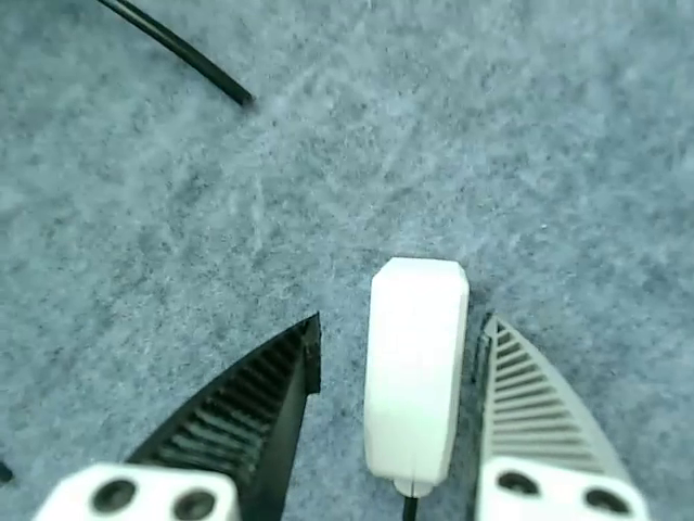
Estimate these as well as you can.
For the white connector at 418,368 and the spot at 164,279, which is farther from the camera? Format: JSON
Answer: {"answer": "spot at 164,279"}
For the spot at 264,415 and the spot at 656,26, which is farther from the camera? Format: JSON
Answer: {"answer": "spot at 656,26"}
How far away from the viewer does the spot at 171,339 sit? In centimetres, please. Format: JSON
Answer: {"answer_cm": 14.5}
